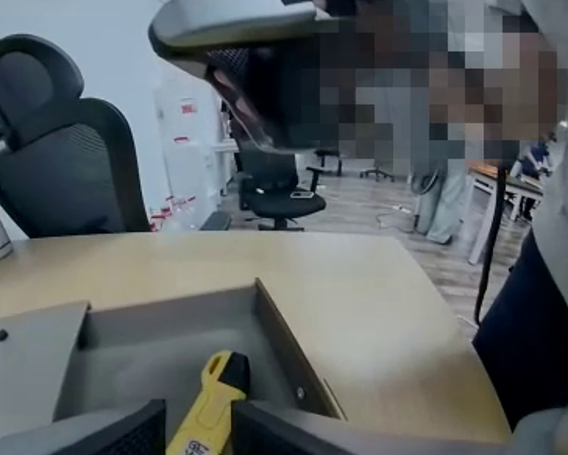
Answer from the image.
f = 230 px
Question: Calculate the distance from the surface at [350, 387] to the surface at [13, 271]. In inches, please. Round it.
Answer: Approximately 21 in.

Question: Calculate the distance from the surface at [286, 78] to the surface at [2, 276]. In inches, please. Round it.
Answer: Approximately 21 in.

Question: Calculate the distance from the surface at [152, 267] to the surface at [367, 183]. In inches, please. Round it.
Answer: Approximately 157 in.

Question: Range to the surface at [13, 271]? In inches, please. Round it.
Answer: 9 in, roughly.

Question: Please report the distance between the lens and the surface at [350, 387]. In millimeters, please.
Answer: Its depth is about 155 mm.

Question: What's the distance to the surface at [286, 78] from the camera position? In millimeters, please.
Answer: It's roughly 133 mm from the lens.

